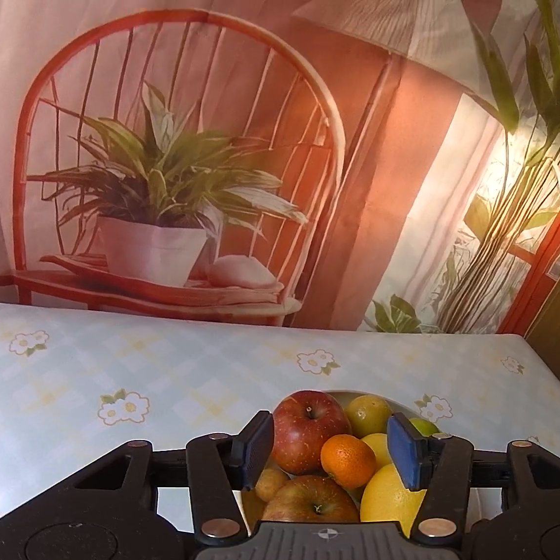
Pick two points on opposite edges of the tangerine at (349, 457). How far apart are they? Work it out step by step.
True span ≈ 3.0 cm
Edge pixels: (333, 479), (362, 441)
Span in pixels = √((362 - 333)² + (479 - 441)²) = 48 px
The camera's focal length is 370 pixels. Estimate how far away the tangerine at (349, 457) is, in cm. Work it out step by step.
Distance = focal length × true span / span in pixels = 370 × 3.0 / 48 = 23.1 cm
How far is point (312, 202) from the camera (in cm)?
43.1
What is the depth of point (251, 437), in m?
0.105
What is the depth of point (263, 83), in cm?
31.6
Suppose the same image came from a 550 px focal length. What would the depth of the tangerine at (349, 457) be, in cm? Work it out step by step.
Distance = focal length × true span / span in pixels = 550 × 3.0 / 48 = 34.4 cm
